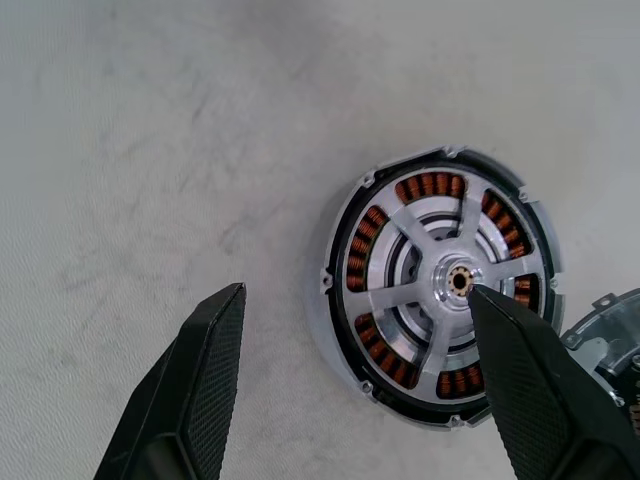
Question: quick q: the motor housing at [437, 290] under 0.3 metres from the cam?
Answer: yes

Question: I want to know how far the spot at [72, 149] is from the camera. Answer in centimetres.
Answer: 13.0 centimetres

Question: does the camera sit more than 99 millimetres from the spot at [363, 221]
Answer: yes

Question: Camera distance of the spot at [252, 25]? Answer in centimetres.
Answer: 15.0 centimetres

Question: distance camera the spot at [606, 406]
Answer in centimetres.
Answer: 6.2 centimetres

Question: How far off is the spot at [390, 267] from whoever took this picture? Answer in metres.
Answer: 0.136 metres

